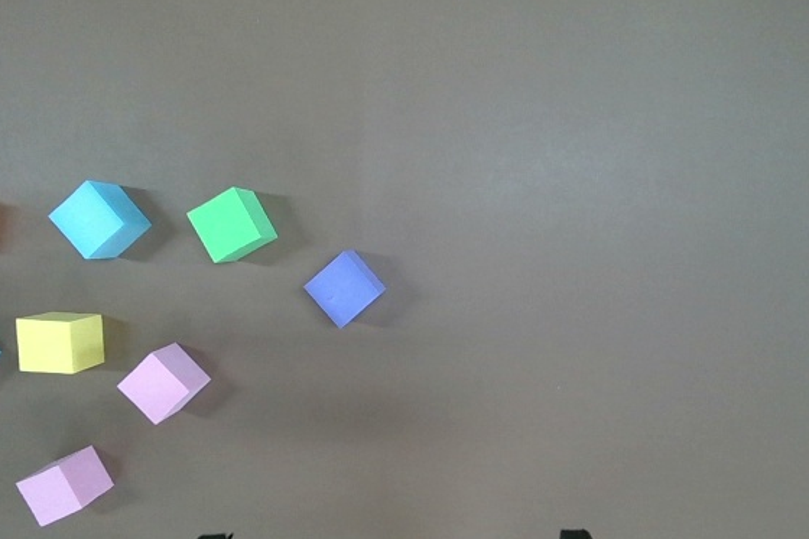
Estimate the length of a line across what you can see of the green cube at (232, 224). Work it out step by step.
True size ≈ 7.4 cm
Opposite edges: (203, 241), (262, 208)
Apparent size = √((262 - 203)² + (241 - 208)²) = 68 px
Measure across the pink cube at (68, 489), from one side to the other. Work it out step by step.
True size ≈ 6.3 cm
Opposite edges: (53, 462), (79, 509)
Apparent size = √((79 - 53)² + (509 - 462)²) = 54 px
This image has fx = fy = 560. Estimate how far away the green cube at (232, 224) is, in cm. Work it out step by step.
Distance from the camera = focal length × true size / apparent size = 560 × 7.4 / 68 = 60.9 cm
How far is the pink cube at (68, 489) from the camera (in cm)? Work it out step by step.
Distance from the camera = focal length × true size / apparent size = 560 × 6.3 / 54 = 65.3 cm
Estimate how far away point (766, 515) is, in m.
0.69
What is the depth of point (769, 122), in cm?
60.4
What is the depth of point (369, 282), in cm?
59.8
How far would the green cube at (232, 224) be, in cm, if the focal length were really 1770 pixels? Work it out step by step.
Distance from the camera = focal length × true size / apparent size = 1770 × 7.4 / 68 = 192.6 cm
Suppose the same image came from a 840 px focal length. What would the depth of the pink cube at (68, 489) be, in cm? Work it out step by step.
Distance from the camera = focal length × true size / apparent size = 840 × 6.3 / 54 = 98.0 cm
